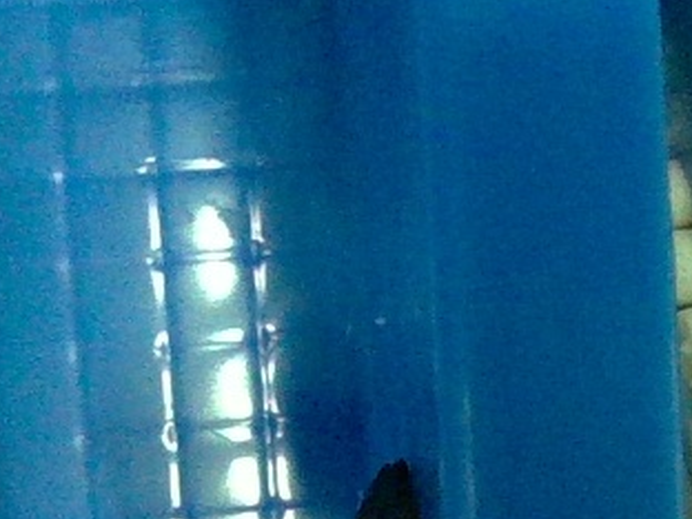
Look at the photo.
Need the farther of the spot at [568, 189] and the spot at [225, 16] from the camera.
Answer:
the spot at [225, 16]
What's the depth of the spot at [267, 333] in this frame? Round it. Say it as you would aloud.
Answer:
twenty-two centimetres
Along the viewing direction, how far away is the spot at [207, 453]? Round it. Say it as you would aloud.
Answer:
twenty-one centimetres
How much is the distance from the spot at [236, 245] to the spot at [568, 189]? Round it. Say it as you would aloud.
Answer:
sixteen centimetres
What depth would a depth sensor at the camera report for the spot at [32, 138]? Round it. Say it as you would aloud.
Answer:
twenty-two centimetres
